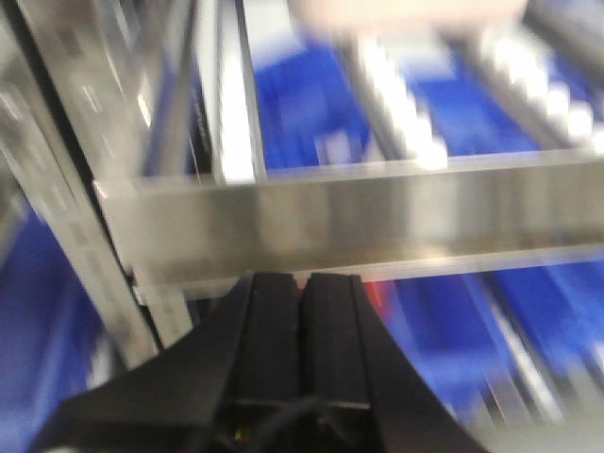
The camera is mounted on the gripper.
Next, the distance between the point at (132, 340) and the point at (416, 155). Give it in centimeters. No need to be exact. Reply in plain English.

The point at (416, 155) lies at a distance from the point at (132, 340) of about 42 cm.

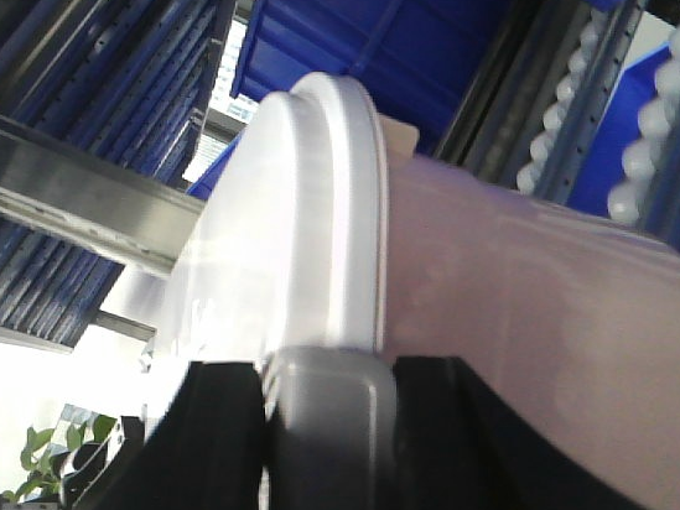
Next, the distance between the point at (244, 207) and the point at (180, 225). Give it in centimeters. No need to be exact. Reply in plain English.

The point at (180, 225) lies at a distance from the point at (244, 207) of about 36 cm.

